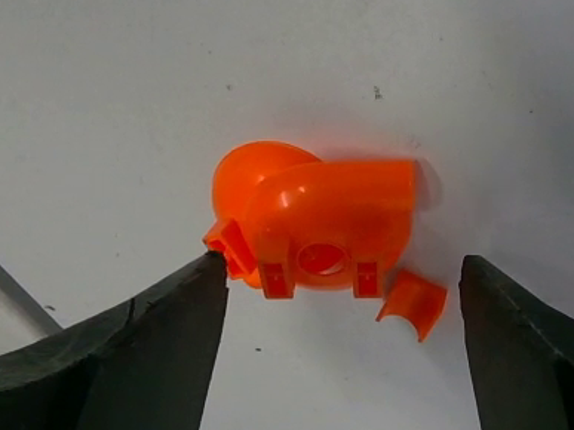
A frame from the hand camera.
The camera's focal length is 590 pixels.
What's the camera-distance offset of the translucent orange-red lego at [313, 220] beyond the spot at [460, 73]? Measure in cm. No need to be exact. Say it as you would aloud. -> Two centimetres.
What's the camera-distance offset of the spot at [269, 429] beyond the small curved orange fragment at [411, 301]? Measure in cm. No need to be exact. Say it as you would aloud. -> Eight centimetres.
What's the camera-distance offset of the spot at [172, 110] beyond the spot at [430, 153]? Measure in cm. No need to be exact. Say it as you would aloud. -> Three centimetres.
